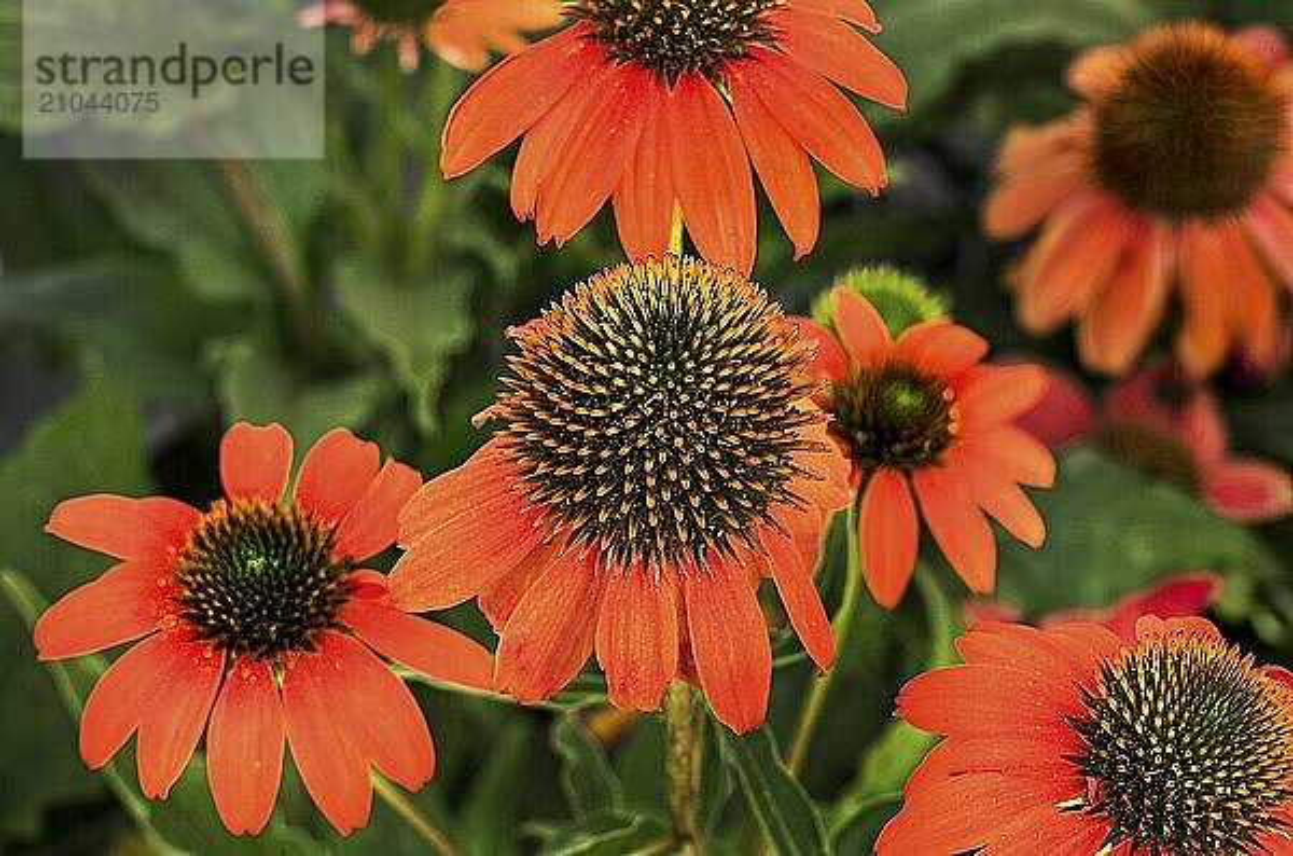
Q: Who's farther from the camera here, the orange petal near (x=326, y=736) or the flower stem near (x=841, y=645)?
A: the flower stem
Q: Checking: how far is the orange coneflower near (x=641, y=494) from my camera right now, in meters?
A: approximately 0.351 meters
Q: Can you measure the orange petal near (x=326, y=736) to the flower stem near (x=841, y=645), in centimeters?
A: approximately 9.9 centimeters
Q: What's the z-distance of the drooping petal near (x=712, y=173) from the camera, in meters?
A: approximately 0.363 meters
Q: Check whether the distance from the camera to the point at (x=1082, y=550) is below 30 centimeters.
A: nope
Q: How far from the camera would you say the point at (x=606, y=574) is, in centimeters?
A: approximately 34.9 centimeters
